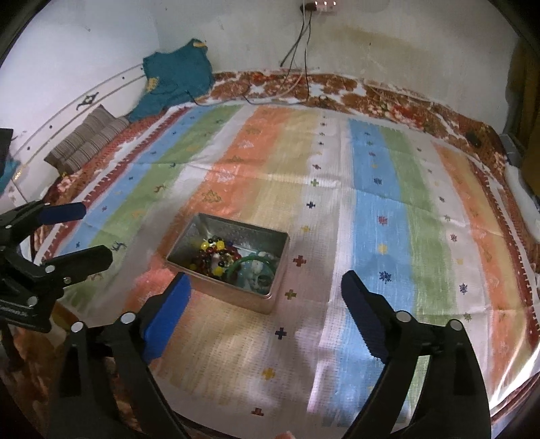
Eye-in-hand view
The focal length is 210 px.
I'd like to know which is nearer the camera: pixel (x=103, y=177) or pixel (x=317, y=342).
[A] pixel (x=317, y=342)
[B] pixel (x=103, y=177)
A
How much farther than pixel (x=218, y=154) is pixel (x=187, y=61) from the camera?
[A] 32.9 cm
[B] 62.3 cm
A
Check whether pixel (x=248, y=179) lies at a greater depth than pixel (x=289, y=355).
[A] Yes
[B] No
A
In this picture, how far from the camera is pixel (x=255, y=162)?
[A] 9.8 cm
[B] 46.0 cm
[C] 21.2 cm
B
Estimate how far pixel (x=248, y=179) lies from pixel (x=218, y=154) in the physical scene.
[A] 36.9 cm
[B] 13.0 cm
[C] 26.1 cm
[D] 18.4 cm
B
